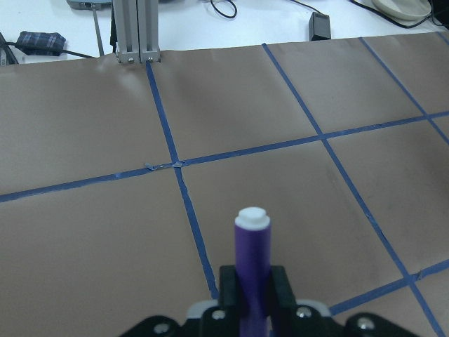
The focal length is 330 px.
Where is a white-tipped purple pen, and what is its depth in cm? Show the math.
Pixel: (253, 228)
Edges: (236, 272), (269, 272)
Size in the image = 269 − 236 = 33 px
Actual size ≈ 1.4 cm
Depth = focal length × actual size ÷ size in the image = 330 × 1.4 ÷ 33 = 14.0 cm
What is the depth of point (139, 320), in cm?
33.9
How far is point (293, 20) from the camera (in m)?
0.843
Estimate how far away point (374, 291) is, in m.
0.399
